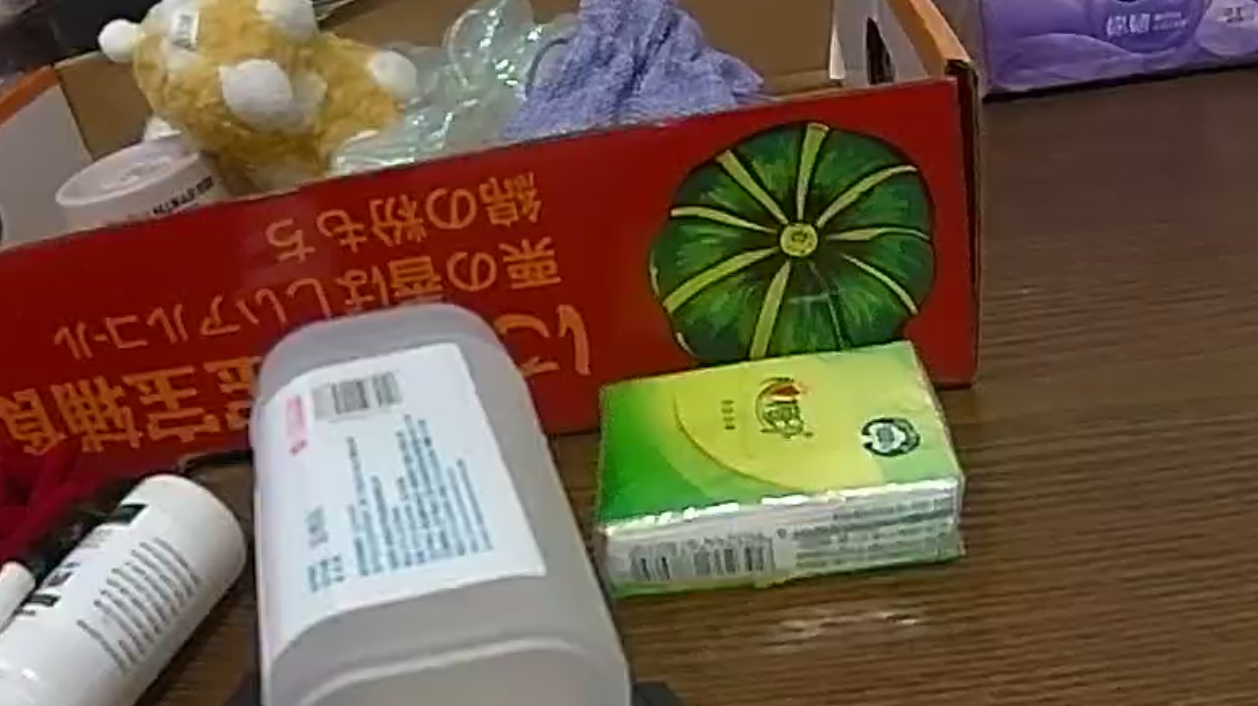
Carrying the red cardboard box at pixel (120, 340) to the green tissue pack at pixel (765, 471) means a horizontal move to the right in the frame.
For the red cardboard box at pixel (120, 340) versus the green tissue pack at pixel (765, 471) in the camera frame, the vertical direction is up.
